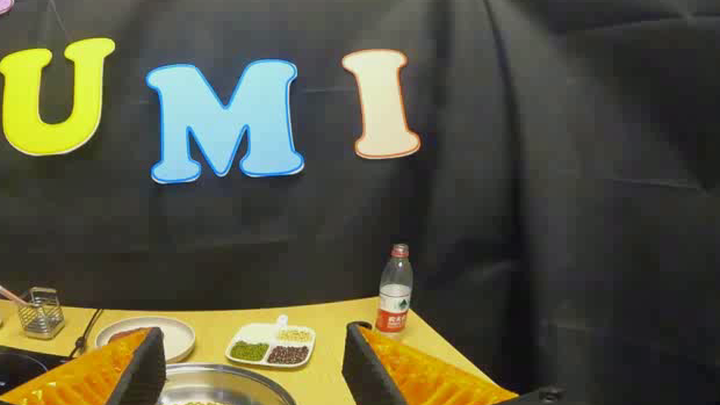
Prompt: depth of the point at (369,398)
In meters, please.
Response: 0.110 meters

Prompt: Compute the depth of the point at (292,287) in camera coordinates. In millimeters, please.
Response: 899 millimeters

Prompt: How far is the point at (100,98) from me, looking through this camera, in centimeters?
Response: 67.4 centimeters

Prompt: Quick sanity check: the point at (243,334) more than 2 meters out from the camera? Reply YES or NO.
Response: NO

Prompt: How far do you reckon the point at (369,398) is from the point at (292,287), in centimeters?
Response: 82.3 centimeters

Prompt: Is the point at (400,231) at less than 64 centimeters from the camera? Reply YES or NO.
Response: NO

